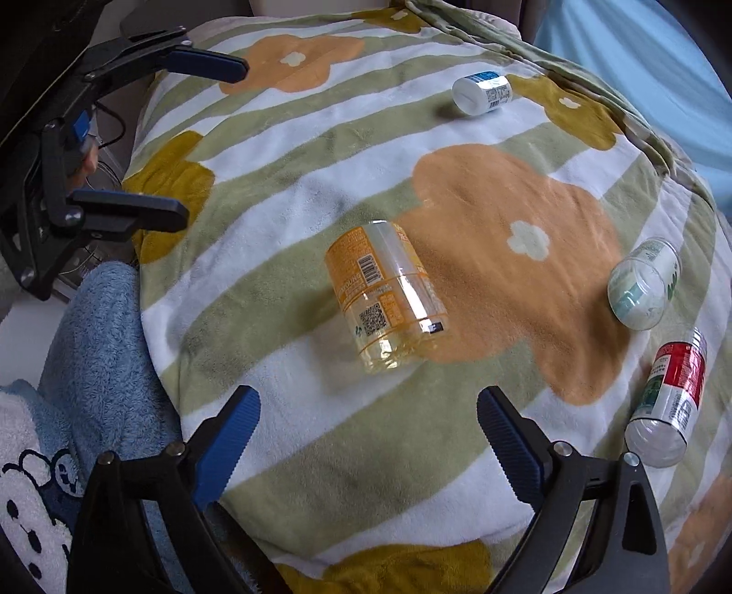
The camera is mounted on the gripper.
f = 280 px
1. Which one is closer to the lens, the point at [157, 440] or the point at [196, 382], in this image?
the point at [196, 382]
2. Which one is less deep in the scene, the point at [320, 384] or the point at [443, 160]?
the point at [320, 384]
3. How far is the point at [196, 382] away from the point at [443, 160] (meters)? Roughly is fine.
around 0.31 m
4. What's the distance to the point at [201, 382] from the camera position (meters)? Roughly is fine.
around 0.19 m
